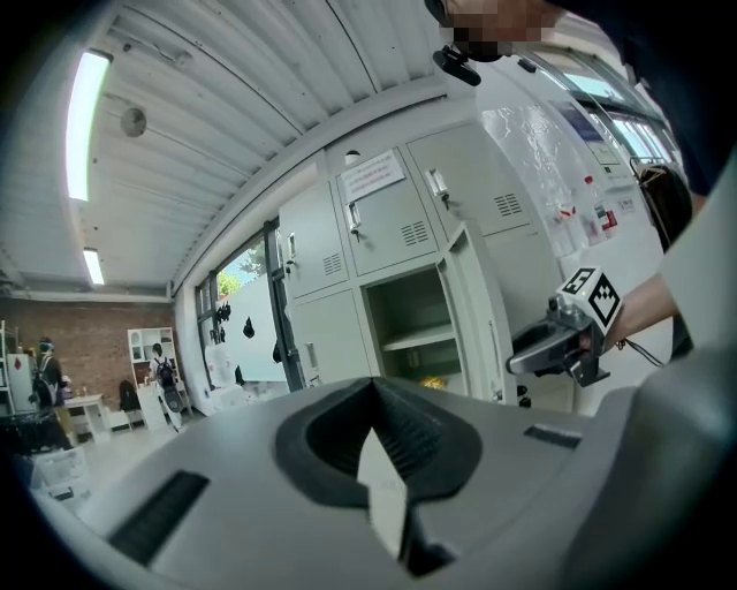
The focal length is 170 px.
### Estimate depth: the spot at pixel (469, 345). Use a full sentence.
The camera sees the spot at pixel (469, 345) at a depth of 414 millimetres.

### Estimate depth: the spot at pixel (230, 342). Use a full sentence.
The camera sees the spot at pixel (230, 342) at a depth of 2139 millimetres.

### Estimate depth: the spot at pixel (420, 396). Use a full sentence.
The camera sees the spot at pixel (420, 396) at a depth of 77 millimetres.

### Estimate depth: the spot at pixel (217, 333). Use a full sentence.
The camera sees the spot at pixel (217, 333) at a depth of 1485 millimetres.

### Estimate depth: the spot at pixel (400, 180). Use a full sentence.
The camera sees the spot at pixel (400, 180) at a depth of 503 millimetres.

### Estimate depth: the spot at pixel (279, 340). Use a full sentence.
The camera sees the spot at pixel (279, 340) at a depth of 1553 millimetres.

